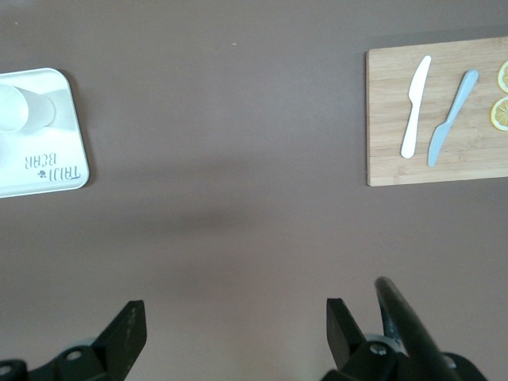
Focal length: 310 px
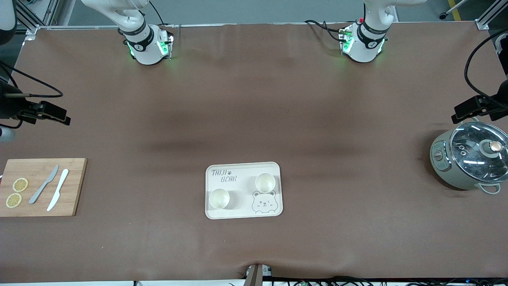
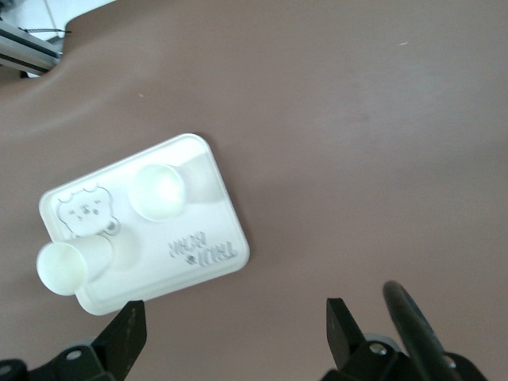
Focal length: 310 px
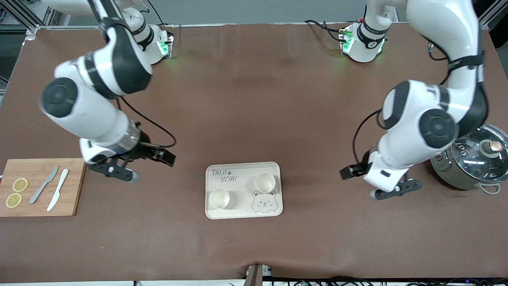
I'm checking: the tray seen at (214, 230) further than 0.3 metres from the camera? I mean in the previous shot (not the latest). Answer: Yep.
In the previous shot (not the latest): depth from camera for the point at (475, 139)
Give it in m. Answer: From the lens, the point at (475, 139) is about 0.414 metres away.
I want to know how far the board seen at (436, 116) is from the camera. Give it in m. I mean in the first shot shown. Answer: In camera coordinates, the board seen at (436, 116) has a depth of 0.537 metres.
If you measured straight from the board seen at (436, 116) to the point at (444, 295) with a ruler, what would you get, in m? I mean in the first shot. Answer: Between the board seen at (436, 116) and the point at (444, 295), the distance is 0.362 metres.
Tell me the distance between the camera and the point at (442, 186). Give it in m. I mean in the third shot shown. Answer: The distance from the camera to the point at (442, 186) is 0.427 metres.
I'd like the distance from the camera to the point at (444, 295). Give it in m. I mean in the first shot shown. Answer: The point at (444, 295) lies at roughly 0.622 metres from the camera.
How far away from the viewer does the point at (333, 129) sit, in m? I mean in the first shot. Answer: The distance between the camera and the point at (333, 129) comes out to 0.560 metres.
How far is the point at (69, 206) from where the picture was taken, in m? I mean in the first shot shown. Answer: The depth of the point at (69, 206) is 0.602 metres.
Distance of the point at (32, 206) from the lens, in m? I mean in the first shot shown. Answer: The point at (32, 206) sits 0.604 metres from the camera.
